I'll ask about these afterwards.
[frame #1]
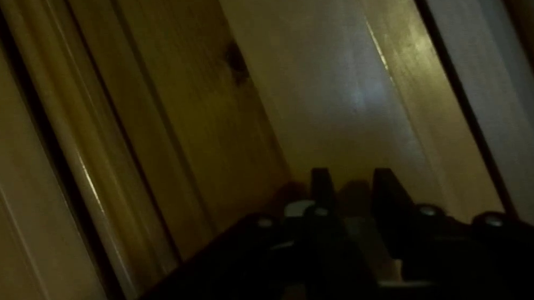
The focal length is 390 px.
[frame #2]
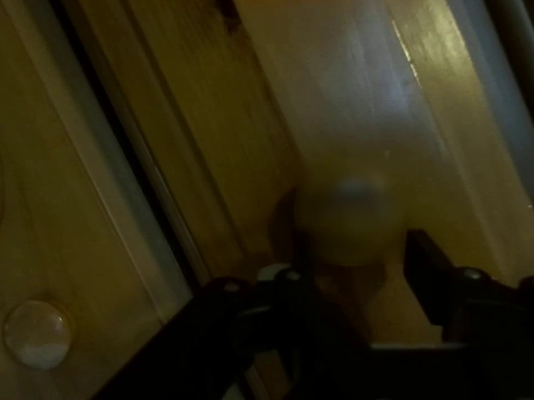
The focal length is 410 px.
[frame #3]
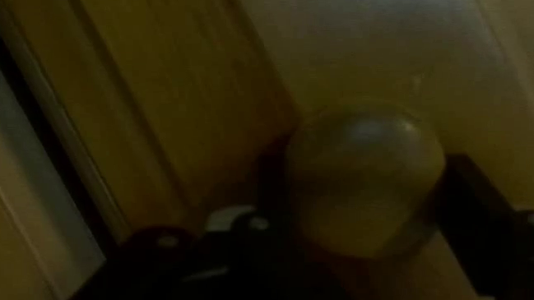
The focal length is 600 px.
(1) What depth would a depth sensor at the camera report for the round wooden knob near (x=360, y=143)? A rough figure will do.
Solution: 160 millimetres.
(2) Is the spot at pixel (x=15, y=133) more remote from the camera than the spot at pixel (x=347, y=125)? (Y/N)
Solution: Y.
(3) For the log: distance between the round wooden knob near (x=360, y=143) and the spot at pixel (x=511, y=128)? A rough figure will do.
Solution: 48 millimetres.
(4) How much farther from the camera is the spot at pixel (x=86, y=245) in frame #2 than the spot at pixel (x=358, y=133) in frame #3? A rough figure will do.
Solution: 101 millimetres.
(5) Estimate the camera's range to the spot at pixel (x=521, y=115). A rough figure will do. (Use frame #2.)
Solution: 218 millimetres.
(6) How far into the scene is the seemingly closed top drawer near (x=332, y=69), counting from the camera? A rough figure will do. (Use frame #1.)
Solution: 177 millimetres.
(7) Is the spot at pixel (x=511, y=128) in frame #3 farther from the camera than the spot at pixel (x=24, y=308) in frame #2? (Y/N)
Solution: N.
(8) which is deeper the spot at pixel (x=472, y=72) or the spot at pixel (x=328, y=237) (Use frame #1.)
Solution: The spot at pixel (x=472, y=72).
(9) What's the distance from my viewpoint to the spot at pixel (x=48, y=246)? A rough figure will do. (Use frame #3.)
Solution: 246 millimetres.
